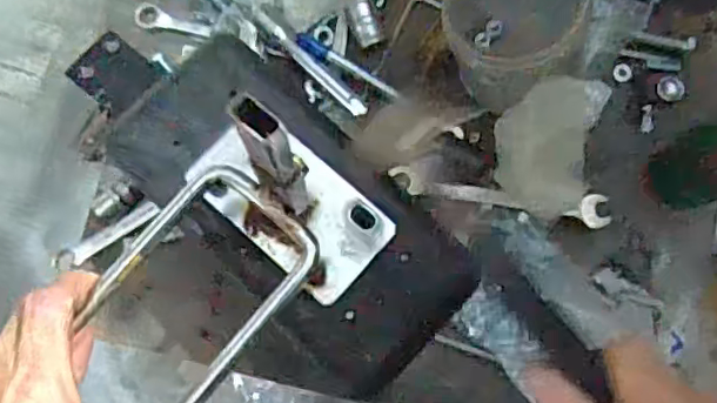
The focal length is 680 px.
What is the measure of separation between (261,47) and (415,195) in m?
0.167

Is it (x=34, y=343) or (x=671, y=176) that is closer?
(x=34, y=343)

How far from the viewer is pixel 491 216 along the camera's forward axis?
51.4 cm

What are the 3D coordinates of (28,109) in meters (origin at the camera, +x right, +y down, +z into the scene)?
(-0.591, -0.165, 1.225)

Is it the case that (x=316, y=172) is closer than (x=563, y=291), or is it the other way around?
(x=316, y=172)

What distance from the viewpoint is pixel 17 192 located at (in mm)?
1245

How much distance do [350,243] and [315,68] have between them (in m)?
0.193

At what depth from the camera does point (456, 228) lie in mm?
518

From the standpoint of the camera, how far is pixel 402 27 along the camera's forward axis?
0.556 metres

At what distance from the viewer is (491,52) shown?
0.548m

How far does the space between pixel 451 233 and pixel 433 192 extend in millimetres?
34

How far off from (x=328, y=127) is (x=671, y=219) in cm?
27.6

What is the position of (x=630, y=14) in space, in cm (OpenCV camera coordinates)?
(21.8, -15.0, 54.4)

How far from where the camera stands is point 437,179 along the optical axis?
52.3 cm

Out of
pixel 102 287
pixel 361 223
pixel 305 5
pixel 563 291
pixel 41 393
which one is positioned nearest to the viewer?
pixel 41 393

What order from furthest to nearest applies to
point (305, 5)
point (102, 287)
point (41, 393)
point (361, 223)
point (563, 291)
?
point (305, 5)
point (563, 291)
point (361, 223)
point (102, 287)
point (41, 393)

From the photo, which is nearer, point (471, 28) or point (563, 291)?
point (563, 291)

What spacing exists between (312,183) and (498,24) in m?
0.246

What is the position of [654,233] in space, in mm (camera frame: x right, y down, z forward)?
(229, 25, 527)

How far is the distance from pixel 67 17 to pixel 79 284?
1023 mm

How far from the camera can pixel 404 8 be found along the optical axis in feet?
1.825

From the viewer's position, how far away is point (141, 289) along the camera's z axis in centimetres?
50.5

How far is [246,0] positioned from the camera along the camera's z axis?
0.548 meters
